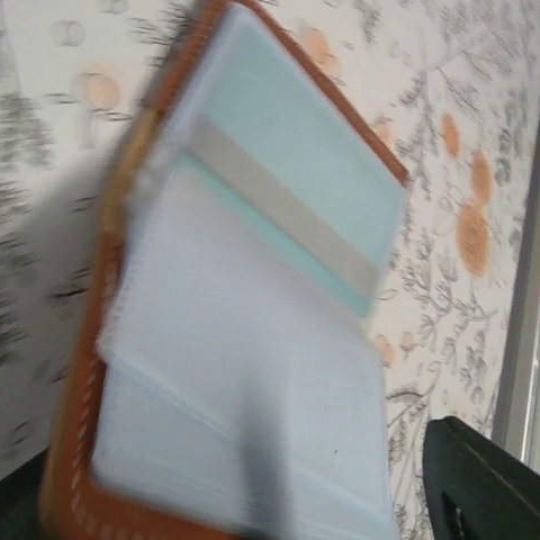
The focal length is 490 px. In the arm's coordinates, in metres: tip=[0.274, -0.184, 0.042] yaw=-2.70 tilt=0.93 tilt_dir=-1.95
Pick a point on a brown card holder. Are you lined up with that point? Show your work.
Brown card holder: pixel (86, 514)
Spot straight below the gripper: (250, 438)
Gap right in the picture ~ -0.037 m
Gap up in the picture ~ -0.004 m
Picture right, in the arm's axes = (cos(yaw), sin(yaw)) = (cos(-2.70), sin(-2.70)) = (-0.904, -0.427)
Picture up, in the arm's axes = (-sin(yaw), cos(yaw)) = (0.427, -0.904)
Move = gap right * picture right + gap up * picture up = -0.037 * (-0.904, -0.427) + (-0.004) * (0.427, -0.904) = (0.032, 0.019) m
New position = tip + move = (0.274, -0.184) + (0.032, 0.019) = (0.306, -0.165) m
Distance to move = sqrt(0.032**2 + 0.019**2) = 0.037 m
Lined up (within 0.02 m)? 0.037 >= 0.02, so no
